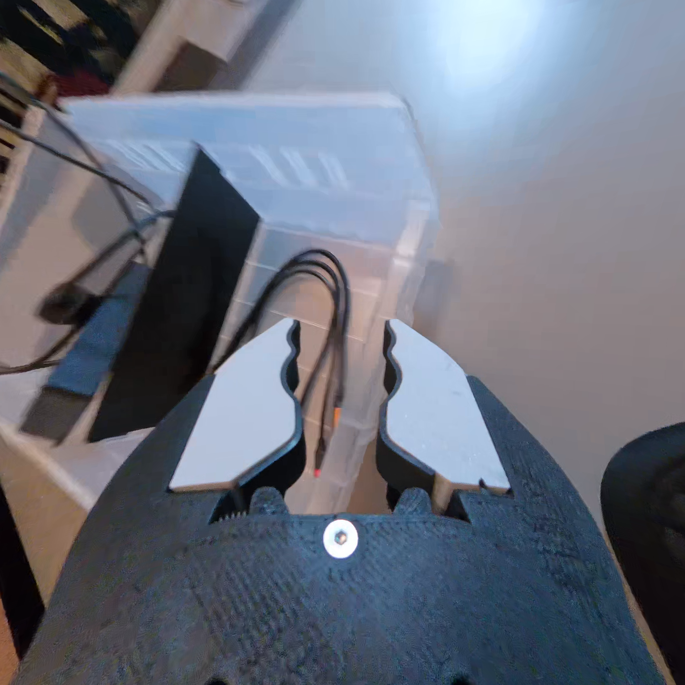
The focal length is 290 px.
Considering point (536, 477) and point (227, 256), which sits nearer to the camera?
point (536, 477)

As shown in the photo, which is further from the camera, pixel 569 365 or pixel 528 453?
pixel 569 365

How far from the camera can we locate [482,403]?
83 mm

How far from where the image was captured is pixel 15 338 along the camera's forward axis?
14.36 inches

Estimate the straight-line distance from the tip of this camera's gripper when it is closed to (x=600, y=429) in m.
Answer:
0.154

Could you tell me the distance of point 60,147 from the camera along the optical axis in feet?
0.741

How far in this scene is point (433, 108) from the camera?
21.5 centimetres

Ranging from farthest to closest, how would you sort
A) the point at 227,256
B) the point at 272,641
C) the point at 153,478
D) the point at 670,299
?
the point at 227,256
the point at 670,299
the point at 153,478
the point at 272,641

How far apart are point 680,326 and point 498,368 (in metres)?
0.090

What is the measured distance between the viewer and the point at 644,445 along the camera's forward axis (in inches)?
5.67

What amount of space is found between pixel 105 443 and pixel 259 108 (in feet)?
0.695

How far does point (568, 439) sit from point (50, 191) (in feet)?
1.326

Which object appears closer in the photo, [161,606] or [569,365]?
[161,606]

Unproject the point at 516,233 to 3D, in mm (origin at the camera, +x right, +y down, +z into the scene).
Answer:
(113, -70, 186)

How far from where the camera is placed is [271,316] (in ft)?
0.784

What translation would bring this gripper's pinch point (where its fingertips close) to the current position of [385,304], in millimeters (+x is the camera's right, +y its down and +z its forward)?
(24, -12, 15)

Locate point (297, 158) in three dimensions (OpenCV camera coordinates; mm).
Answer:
(-25, -103, 161)

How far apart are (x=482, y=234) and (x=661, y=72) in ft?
0.427

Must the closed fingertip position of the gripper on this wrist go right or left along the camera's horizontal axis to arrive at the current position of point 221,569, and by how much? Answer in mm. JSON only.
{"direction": "left", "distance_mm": 19}

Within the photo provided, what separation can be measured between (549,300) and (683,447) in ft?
0.298

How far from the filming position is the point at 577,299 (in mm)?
170

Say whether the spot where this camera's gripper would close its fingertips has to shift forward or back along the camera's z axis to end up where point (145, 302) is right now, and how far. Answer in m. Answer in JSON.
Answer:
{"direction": "forward", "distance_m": 0.036}

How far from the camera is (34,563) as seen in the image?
294mm

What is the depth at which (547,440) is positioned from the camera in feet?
0.545

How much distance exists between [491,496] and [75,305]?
0.238m

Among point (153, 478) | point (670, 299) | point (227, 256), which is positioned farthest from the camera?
point (227, 256)

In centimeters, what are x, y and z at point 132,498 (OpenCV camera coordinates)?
(-4.3, 3.2, 5.9)
